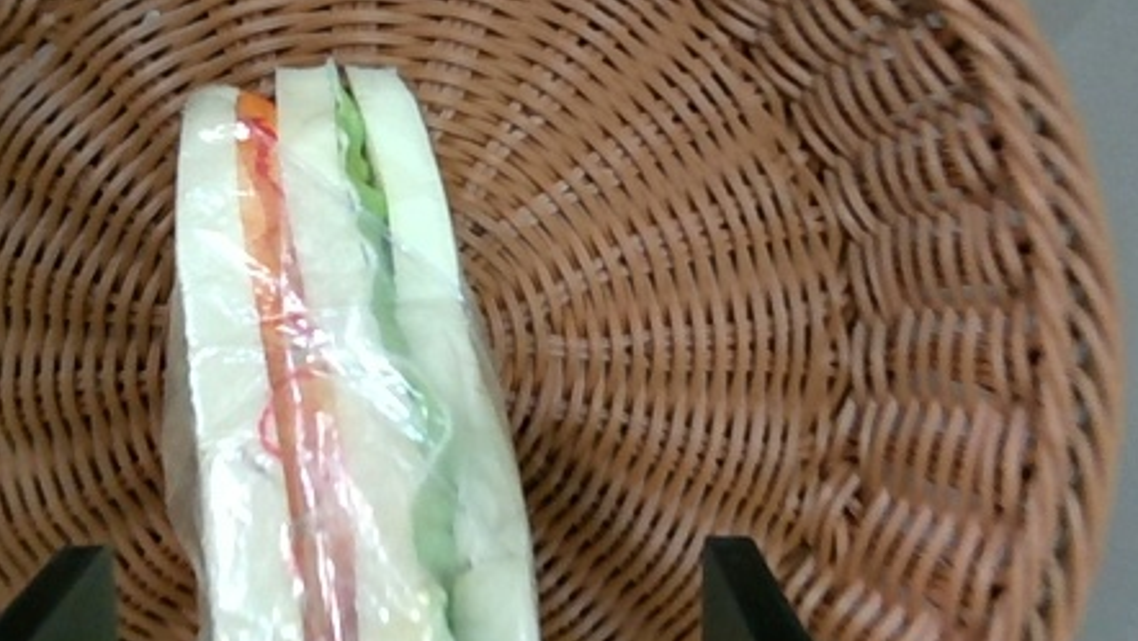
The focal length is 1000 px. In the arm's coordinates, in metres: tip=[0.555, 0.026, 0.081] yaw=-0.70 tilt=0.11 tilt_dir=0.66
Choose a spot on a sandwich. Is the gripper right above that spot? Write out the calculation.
Sandwich: pixel (354, 459)
Going straight down, the gripper lands at: (402, 509)
Gap right in the image ≈ -0.007 m
Gap up in the image ≈ 0.011 m
Image right, in the arm's axes = (cos(yaw), sin(yaw)) = (cos(-0.70), sin(-0.70)) = (0.765, -0.644)
Image up, in the arm's axes = (-sin(yaw), cos(yaw)) = (0.644, 0.765)
Move = gap right * image right + gap up * image up = -0.007 * (0.765, -0.644) + 0.011 * (0.644, 0.765) = (0.002, 0.013) m
Target = tip + move = (0.555, 0.026) + (0.002, 0.013) = (0.557, 0.039) m
Length of the move = sqrt(0.002^2 + 0.013^2) = 0.013 m
Lined up (within 0.02 m)? 0.013 < 0.02, so yes
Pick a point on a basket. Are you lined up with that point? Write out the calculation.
Basket: pixel (804, 70)
Going straight down, the gripper lands at: (402, 509)
Gap right in the image ≈ 0.089 m
Gap up in the image ≈ 0.075 m
Image right, in the arm's axes = (cos(yaw), sin(yaw)) = (cos(-0.70), sin(-0.70)) = (0.765, -0.644)
Image up, in the arm's axes = (-sin(yaw), cos(yaw)) = (0.644, 0.765)
Move = gap right * image right + gap up * image up = 0.089 * (0.765, -0.644) + 0.075 * (0.644, 0.765) = (0.116, 0.000) m
Target = tip + move = (0.555, 0.026) + (0.116, 0.000) = (0.671, 0.026) m
Length of the move = sqrt(0.116^2 + 0.000^2) = 0.116 m
Lined up (within 0.02 m)? 0.116 >= 0.02, so no
